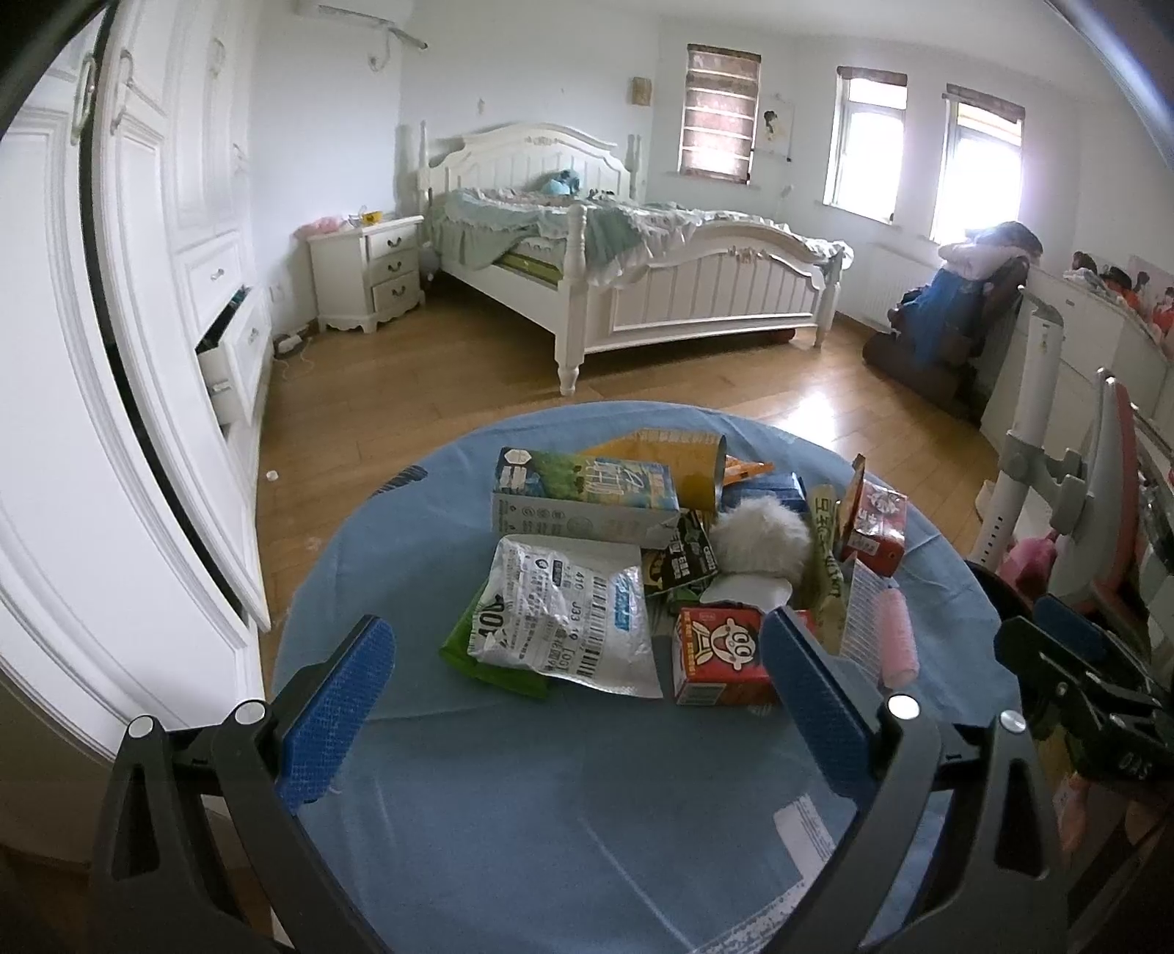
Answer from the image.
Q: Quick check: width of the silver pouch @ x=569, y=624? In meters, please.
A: 0.091m
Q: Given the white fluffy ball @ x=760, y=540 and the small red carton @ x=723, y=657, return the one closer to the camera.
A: The small red carton
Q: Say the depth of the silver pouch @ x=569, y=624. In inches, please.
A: 8.7in
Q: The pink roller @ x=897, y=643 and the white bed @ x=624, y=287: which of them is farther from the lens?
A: The white bed
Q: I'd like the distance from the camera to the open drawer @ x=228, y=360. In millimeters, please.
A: 814mm
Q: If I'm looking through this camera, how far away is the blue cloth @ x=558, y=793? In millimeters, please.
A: 190mm
